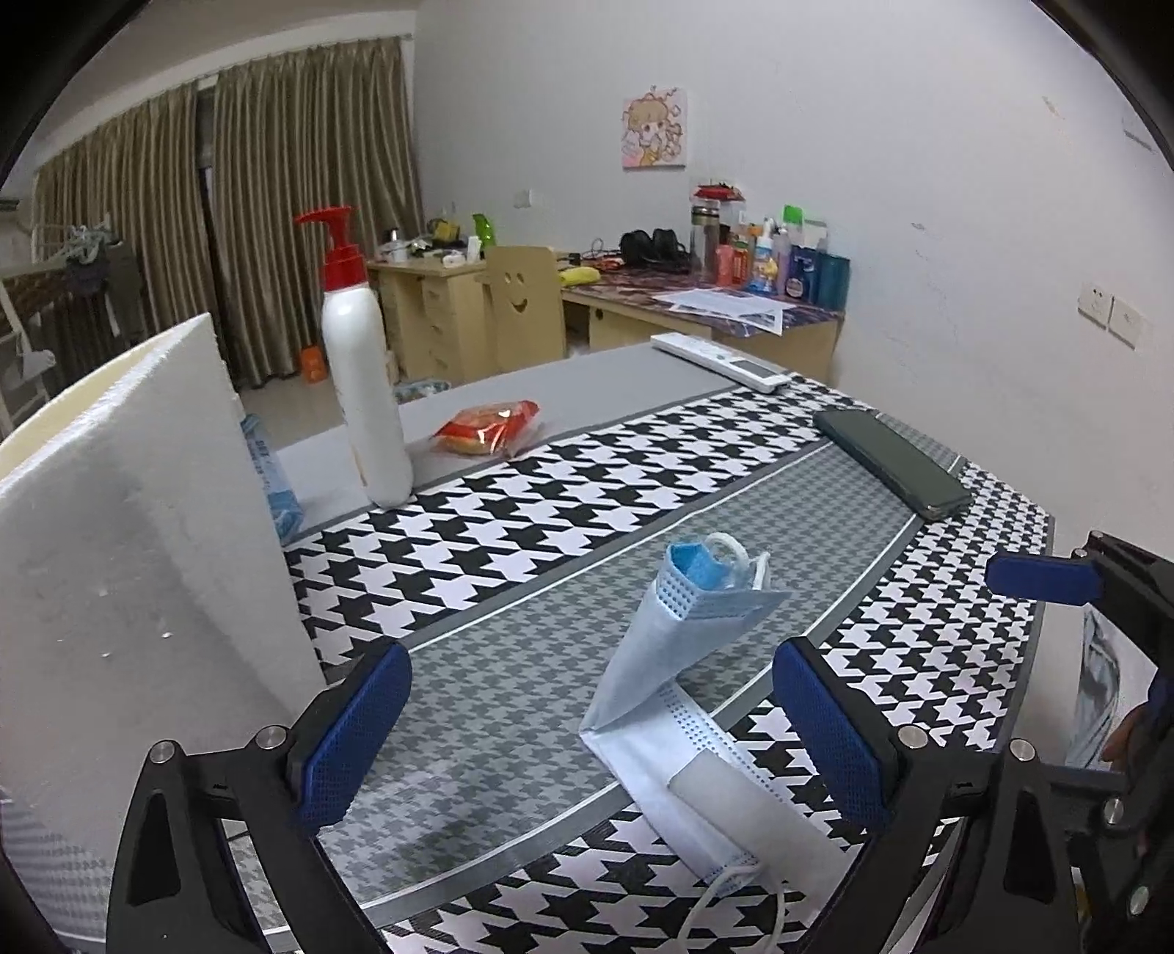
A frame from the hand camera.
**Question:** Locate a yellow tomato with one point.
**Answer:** not in the image

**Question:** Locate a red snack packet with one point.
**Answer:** (488, 434)

